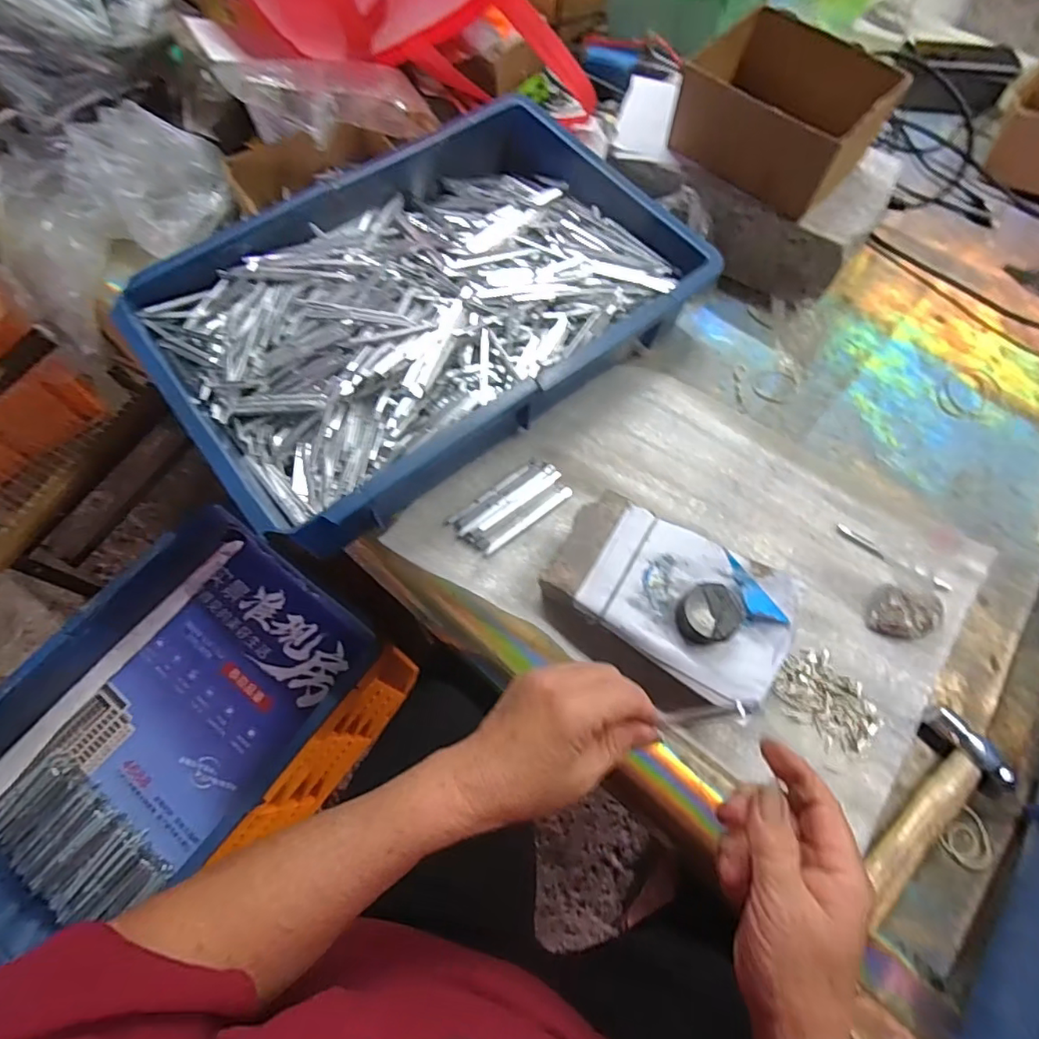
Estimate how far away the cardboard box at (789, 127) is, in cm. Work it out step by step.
Opposite edges: (684, 64), (855, 166)
Physical span ≈ 17.3 cm
Span in the image = √((855 - 684)² + (166 - 64)²) = 199 px
Focal length ≈ 550 px
Depth = focal length · physical span / span in the image = 550 · 17.3 / 199 = 47.8 cm
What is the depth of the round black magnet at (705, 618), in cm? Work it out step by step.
Opposite edges: (674, 614), (746, 614)
Physical span ≈ 4.8 cm
Span in the image = 746 - 674 = 72 px
Depth = focal length · physical span / span in the image = 550 · 4.8 / 72 = 36.7 cm
